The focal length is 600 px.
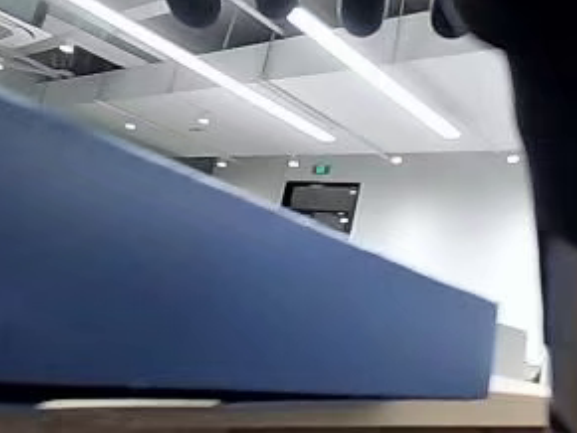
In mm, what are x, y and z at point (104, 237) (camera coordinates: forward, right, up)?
(87, -25, -2)

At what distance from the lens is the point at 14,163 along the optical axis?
0.253ft

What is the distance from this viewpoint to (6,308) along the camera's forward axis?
79mm

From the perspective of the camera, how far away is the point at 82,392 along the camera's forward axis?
100 millimetres

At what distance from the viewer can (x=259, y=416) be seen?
0.12 m

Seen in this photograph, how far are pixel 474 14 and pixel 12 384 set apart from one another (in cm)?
7.1

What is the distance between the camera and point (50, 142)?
0.08 meters

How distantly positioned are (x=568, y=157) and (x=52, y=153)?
0.205 ft

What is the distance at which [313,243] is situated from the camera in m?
0.12

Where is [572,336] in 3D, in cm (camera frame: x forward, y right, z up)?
(7.7, 3.7, -1.6)

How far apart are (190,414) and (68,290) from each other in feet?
0.11

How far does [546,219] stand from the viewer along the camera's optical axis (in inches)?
2.73

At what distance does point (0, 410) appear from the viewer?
0.09 metres

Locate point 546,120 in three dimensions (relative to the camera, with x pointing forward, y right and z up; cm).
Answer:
(6.4, 2.9, 1.1)

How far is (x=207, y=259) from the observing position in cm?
10.0
